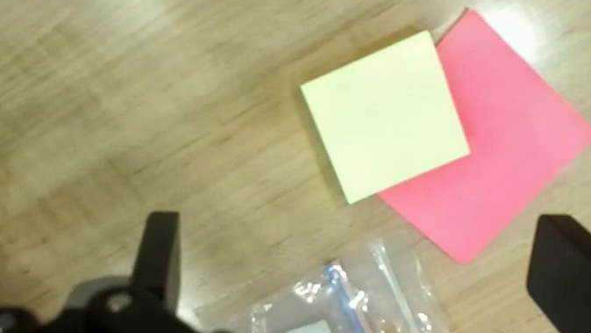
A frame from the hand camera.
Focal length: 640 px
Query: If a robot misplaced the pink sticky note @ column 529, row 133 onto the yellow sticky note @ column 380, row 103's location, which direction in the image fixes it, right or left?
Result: right
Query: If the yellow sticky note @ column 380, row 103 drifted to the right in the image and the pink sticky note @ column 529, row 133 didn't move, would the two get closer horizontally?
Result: yes
